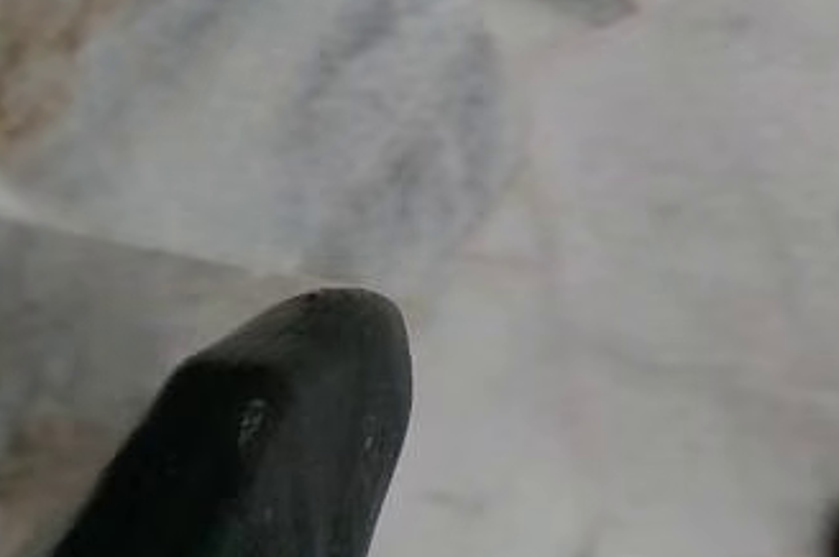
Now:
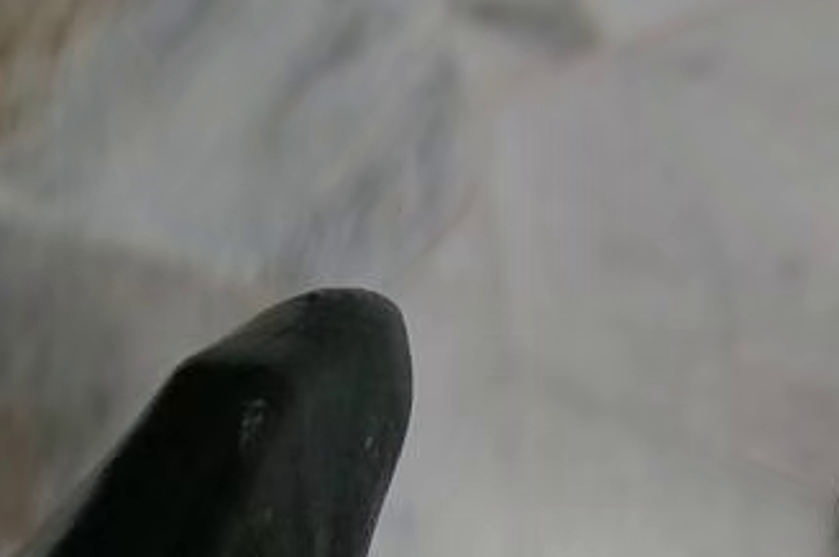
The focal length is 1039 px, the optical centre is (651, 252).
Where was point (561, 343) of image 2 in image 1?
[619, 311]
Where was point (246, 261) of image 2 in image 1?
[286, 252]
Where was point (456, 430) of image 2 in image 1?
[518, 406]
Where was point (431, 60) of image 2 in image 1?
[462, 36]
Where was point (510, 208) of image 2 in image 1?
[556, 178]
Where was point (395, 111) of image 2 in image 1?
[429, 89]
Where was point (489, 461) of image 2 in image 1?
[555, 434]
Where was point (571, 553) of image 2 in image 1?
[645, 521]
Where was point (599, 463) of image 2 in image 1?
[667, 428]
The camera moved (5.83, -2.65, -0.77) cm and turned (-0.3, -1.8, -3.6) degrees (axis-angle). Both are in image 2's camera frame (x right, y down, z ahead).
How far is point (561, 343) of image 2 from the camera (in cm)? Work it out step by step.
Match in image 1: (619, 311)
Lens distortion: small
Corrected for the turn = (619, 311) rotated by (0.3, 1.8, 3.6) degrees = (648, 304)
Disparity in x = 648 - 561 = 87 px
Pixels from centre = 648 - 651 = -3 px
Depth = (focal length × move right - pixels from centre × move ahead) / disparity = (1039 × 5.83 - (-3) × (-0.77)) / 87 = (6057.37 - 2.31) / 87 = 6055.06 / 87 = 69.6 cm
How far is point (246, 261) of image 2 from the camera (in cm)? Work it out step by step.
Match in image 1: (286, 252)
Lens distortion: small
Corrected for the turn = (286, 252) rotated by (0.3, 1.8, 3.6) degrees = (323, 225)
Disparity in x = 323 - 246 = 77 px
Pixels from centre = 323 - 651 = -328 px
Depth = (focal length × move right - pixels from centre × move ahead) / disparity = (1039 × 5.83 - (-328) × (-0.77)) / 77 = (6057.37 - 252.56) / 77 = 5804.81 / 77 = 75.4 cm
